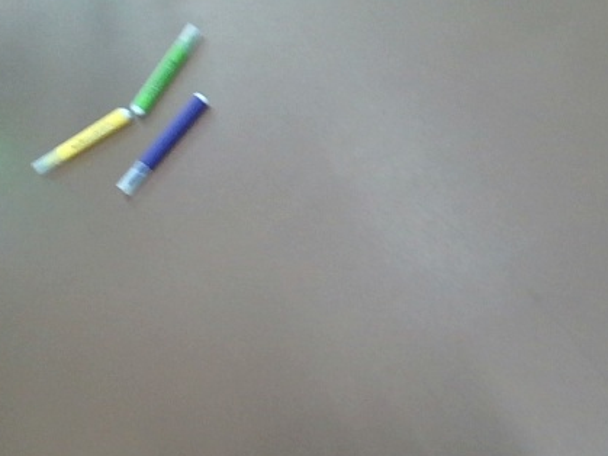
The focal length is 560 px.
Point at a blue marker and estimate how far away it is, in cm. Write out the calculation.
Position in the image: (196, 108)
Opposite edges: (123, 190), (204, 97)
Size in the image = √((204 - 123)² + (190 - 97)²) = 123 px
True size ≈ 13.1 cm
Distance = focal length · true size / size in the image = 560 · 13.1 / 123 = 59.6 cm
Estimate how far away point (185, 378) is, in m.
0.445
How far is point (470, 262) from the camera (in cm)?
39.9
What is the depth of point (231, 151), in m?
0.554
